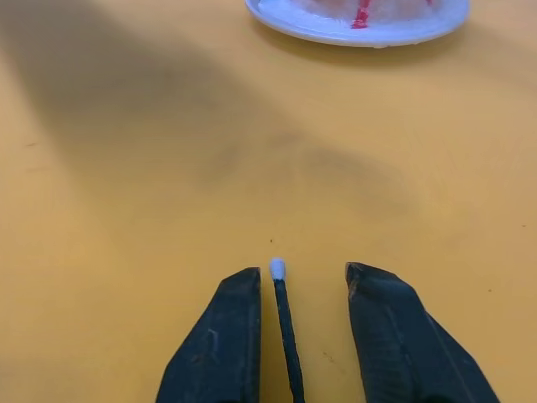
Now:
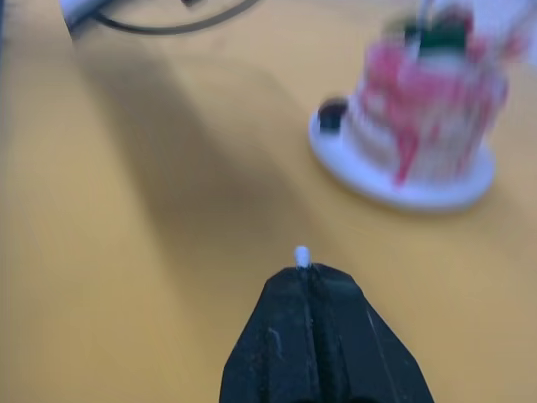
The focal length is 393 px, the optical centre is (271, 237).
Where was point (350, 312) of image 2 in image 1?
on the gripper
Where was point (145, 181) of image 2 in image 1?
[50, 89]
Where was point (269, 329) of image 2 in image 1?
on the gripper
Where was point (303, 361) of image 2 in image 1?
on the gripper
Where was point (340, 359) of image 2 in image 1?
on the gripper
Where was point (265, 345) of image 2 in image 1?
on the gripper
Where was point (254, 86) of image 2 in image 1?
out of view
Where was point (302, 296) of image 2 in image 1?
on the gripper
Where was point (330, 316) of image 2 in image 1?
on the gripper
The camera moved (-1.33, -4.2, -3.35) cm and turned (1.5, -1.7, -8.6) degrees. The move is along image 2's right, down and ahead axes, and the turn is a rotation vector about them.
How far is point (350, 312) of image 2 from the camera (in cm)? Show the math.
In image 1: it moves with the camera, so can't triangulate
Depth ≈ 7.1 cm
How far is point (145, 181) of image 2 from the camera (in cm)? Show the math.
In image 1: (50, 89)
Lens distortion: small
With the camera's turn undone = (50, 89) rotated by (-1.5, 1.7, 8.6) degrees = (90, 73)
Disparity in y = 73 − 181 = -108 px
Pixels from centre = 73 − 237 = -164 px
Depth = (focal length × move down − pixels from centre × move ahead) ÷ disparity = (393 × (-4.2) − (-164) × (-3.35)) ÷ (-108) = (-1650.6 − 549.4) ÷ (-108) = -2200 ÷ (-108) = 20.4 cm
